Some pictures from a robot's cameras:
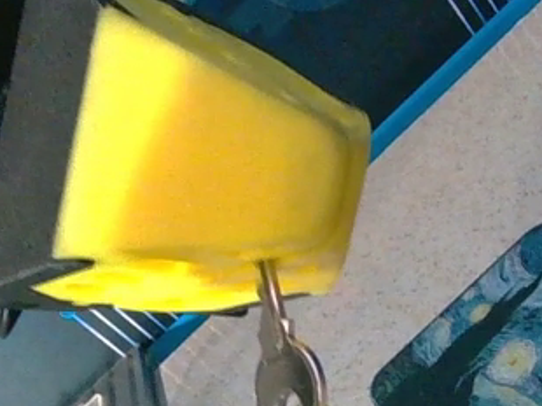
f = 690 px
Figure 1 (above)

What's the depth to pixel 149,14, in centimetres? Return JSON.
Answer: {"estimate_cm": 10.5}
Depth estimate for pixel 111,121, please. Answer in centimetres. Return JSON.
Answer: {"estimate_cm": 9.2}
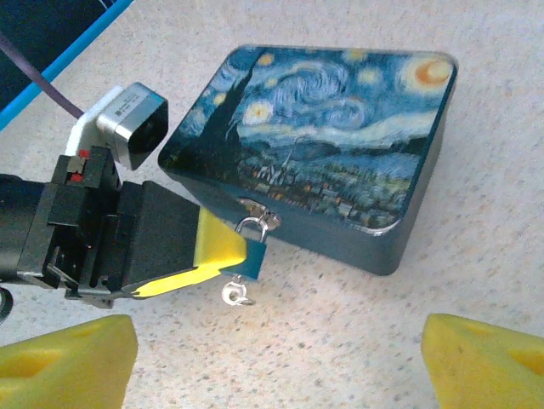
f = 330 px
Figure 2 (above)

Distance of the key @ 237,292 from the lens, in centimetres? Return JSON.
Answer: {"estimate_cm": 22.7}
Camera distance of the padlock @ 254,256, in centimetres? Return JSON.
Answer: {"estimate_cm": 21.3}
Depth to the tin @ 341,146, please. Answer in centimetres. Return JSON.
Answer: {"estimate_cm": 19.4}
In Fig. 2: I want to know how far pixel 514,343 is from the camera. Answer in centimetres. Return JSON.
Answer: {"estimate_cm": 7.2}
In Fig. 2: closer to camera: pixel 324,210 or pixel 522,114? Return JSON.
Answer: {"estimate": "pixel 324,210"}
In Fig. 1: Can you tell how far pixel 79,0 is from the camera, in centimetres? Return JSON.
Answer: {"estimate_cm": 10.0}
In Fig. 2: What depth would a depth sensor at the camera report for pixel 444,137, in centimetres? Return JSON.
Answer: {"estimate_cm": 26.0}
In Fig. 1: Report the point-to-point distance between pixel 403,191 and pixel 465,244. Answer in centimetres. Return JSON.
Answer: {"estimate_cm": 13.0}
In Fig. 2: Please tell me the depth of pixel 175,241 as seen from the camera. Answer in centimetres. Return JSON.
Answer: {"estimate_cm": 17.8}
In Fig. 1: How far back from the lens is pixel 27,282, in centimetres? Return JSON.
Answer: {"estimate_cm": 10.6}
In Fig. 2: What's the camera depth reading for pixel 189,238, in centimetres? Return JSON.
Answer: {"estimate_cm": 18.1}
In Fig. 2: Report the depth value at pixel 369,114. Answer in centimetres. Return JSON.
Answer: {"estimate_cm": 19.8}
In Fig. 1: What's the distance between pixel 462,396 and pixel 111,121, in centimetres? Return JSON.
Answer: {"estimate_cm": 24.8}
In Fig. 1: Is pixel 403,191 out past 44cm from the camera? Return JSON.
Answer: {"estimate": true}
